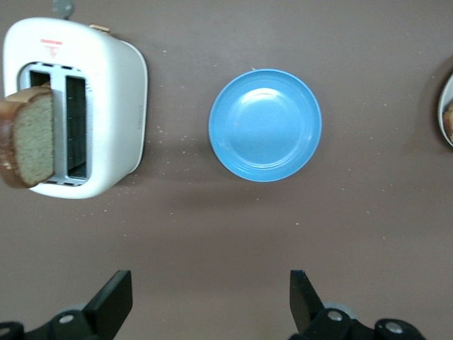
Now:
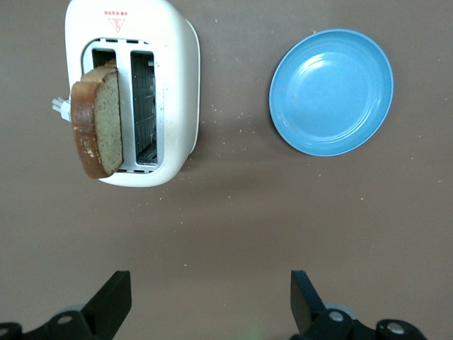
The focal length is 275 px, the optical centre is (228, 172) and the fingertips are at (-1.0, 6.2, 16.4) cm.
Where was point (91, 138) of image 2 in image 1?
[7, 152]
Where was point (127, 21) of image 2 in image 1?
[62, 50]
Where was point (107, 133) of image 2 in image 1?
[32, 148]
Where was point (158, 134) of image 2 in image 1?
[87, 151]
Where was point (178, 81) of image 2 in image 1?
[107, 105]
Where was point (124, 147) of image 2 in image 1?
[56, 161]
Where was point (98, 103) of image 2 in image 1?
[20, 121]
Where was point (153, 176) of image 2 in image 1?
[81, 189]
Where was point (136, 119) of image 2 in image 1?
[71, 136]
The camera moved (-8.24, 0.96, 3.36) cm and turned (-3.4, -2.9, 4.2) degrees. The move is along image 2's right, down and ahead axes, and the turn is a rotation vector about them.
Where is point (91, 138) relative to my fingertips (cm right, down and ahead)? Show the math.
In image 1: (7, 152)
Lens distortion: small
Corrected for the turn = (7, 152) rotated by (3.4, 2.9, -4.2) degrees = (27, 152)
Disparity in x = 27 − 91 = -64 px
Pixels from centre = 27 − 228 = -201 px
Depth = (focal length × move right − pixels from centre × move ahead) ÷ disparity = (275 × (-8.24) − (-201) × 3.36) ÷ (-64) = (-2266 − (-675.36)) ÷ (-64) = -1590.64 ÷ (-64) = 24.9 cm
Right of the camera = (x − centre x) × depth ÷ focal length = (91 − 228) × 24.9 ÷ 275 = -12.4 cm
Down from the camera = (y − centre y) × depth ÷ focal length = (138 − 172) × 24.9 ÷ 275 = -3.1 cm
Offset = (right, down, depth) − fingertips = (-12.4, -3.1, 24.9) − (-1.0, 6.2, 16.4) = (-11.4, -9.3, 8.5) cm
Between the fingers? no
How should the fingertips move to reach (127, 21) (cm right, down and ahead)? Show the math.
In image 1: (62, 50)
Lens distortion: small
Corrected for the turn = (62, 50) rotated by (3.4, 2.9, -4.2) degrees = (67, 46)
Disparity in x = 67 − 127 = -60 px
Pixels from centre = 67 − 228 = -161 px
Depth = (focal length × move right − pixels from centre × move ahead) ÷ disparity = (275 × (-8.24) − (-161) × 3.36) ÷ (-60) = (-2266 − (-540.96)) ÷ (-60) = -1725.04 ÷ (-60) = 28.8 cm
Right of the camera ≈ -10.7 cm
Down from the camera ≈ -16.0 cm
Offset = (right, down, depth) − fingertips = (-10.7, -16.0, 28.8) − (-1.0, 6.2, 16.4) = (-9.7, -22.2, 12.4) cm
Between the fingers? no
